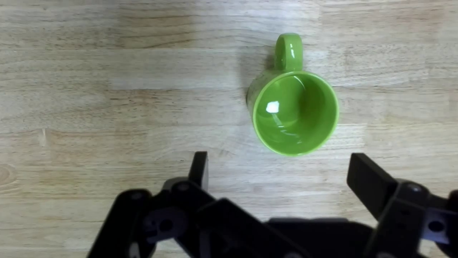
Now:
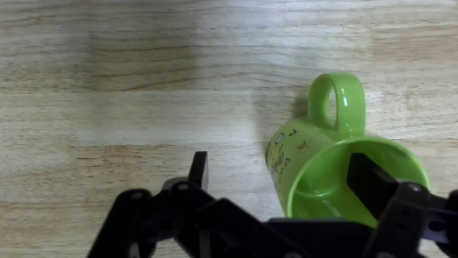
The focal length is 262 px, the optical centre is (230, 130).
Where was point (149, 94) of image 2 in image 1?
[162, 51]
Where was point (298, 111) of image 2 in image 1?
[268, 64]
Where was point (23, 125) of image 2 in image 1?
[70, 73]
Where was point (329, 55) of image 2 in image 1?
[291, 23]
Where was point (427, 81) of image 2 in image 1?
[360, 44]
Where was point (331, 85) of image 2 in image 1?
[284, 42]
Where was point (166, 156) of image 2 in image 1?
[175, 97]
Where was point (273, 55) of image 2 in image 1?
[251, 23]
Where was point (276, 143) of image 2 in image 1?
[252, 86]
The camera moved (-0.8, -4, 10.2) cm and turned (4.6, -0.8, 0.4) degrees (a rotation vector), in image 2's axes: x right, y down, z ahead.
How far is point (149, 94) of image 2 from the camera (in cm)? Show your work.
In image 1: (162, 51)
Lens distortion: small
With the camera's turn undone = (162, 51) rotated by (-4.6, 0.8, -0.4) degrees = (167, 74)
Shift in y = 74 - 94 = -20 px
Pixels from centre = 74 - 130 = -56 px
Depth = (focal length * move down - pixels from centre * move ahead) / shift = (262 * (-4) - (-56) * 10.2) / (-20) = (-1048 - (-571.2)) / (-20) = -476.8 / (-20) = 23.8 cm
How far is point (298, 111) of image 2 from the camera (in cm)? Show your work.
In image 1: (268, 64)
Lens distortion: small
With the camera's turn undone = (268, 64) rotated by (-4.6, 0.8, -0.4) degrees = (271, 86)
Shift in x = 271 - 298 = -27 px
Pixels from centre = 271 - 230 = 41 px
Depth = (focal length * move right - pixels from centre * move ahead) / shift = (262 * (-0.8) - 41 * 10.2) / (-27) = (-209.6 - 418.2) / (-27) = -627.8 / (-27) = 23.3 cm
